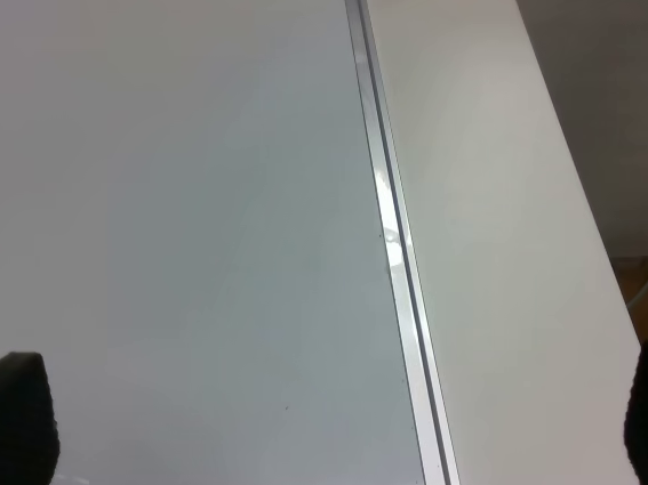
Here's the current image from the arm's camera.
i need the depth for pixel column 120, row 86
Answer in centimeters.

54.9

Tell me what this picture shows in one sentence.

A bare, pale surface with a metallic strip running along it is seen from above, with dark gripper tips at the left and right edges of the view.

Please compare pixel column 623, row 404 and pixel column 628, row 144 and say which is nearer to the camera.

pixel column 623, row 404

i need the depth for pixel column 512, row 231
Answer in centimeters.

49.5

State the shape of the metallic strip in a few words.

long, straight and narrow

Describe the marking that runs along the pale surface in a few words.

shiny silver strip with a dark line

